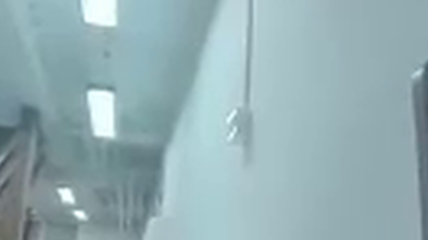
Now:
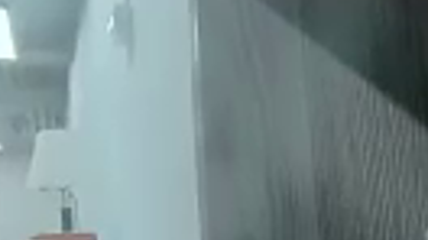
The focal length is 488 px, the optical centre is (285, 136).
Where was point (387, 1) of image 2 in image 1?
out of view
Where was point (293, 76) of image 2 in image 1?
out of view
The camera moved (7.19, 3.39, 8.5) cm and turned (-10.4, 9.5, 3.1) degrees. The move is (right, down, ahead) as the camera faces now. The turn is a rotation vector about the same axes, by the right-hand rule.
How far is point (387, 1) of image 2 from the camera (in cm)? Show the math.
In image 1: out of view, so can't triangulate
Depth by eye: about 23.1 cm
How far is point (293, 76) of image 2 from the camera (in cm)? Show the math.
In image 1: out of view, so can't triangulate
Depth by eye: about 20.2 cm
